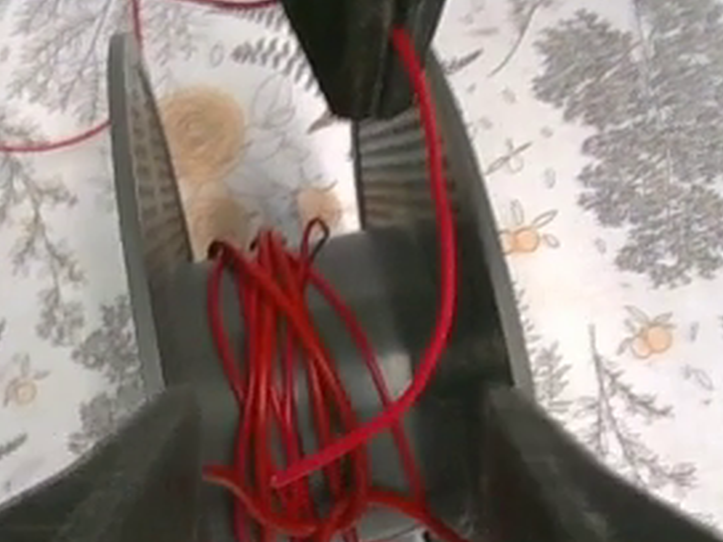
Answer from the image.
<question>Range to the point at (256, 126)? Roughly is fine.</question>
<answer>0.41m</answer>
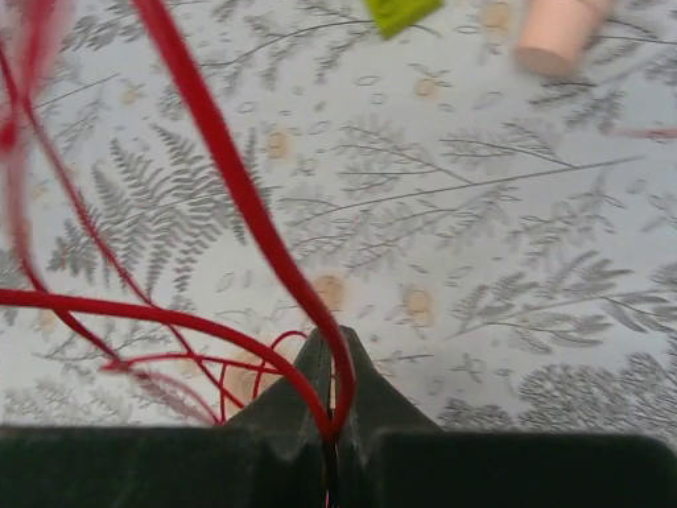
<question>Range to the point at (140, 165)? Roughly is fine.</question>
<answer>0.30m</answer>
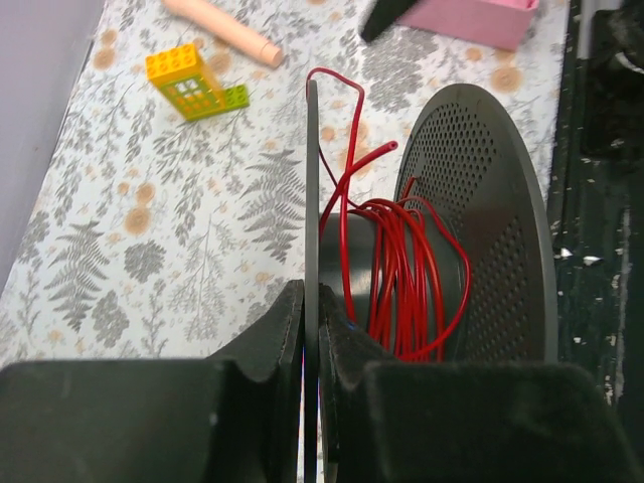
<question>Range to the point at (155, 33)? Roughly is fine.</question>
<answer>0.62m</answer>
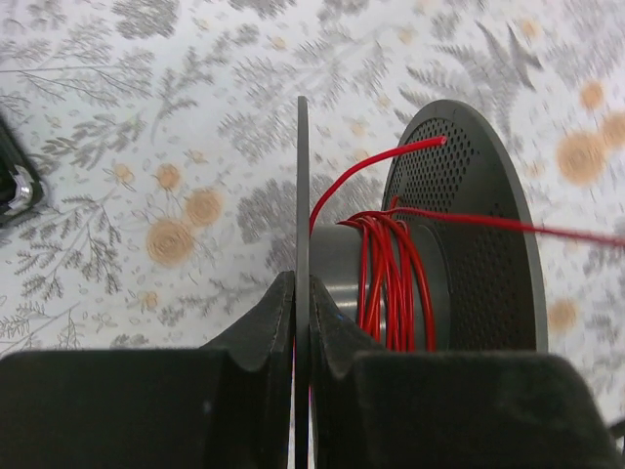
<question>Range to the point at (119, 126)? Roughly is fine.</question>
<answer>0.32m</answer>
